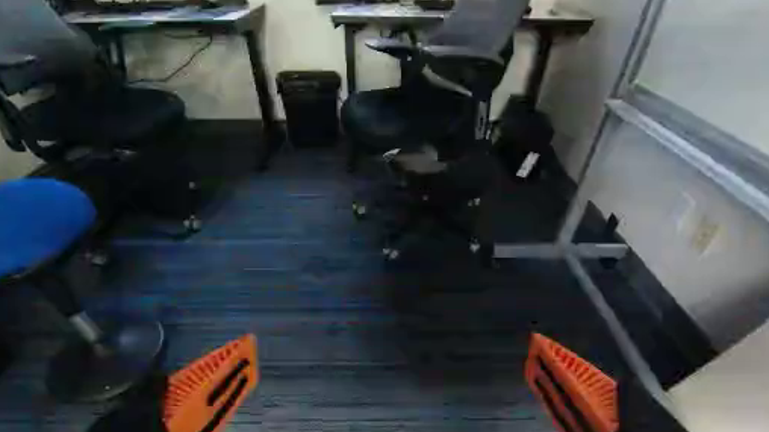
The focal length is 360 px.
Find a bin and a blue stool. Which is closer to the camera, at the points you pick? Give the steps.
Bin: pixel (311, 106), depth ≈ 220.8 cm
Blue stool: pixel (8, 231), depth ≈ 74.7 cm
Compare the depths: 74.7 < 220.8
Closer: blue stool
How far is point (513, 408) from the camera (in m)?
1.051
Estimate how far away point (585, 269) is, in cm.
146.6
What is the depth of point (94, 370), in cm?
102.6
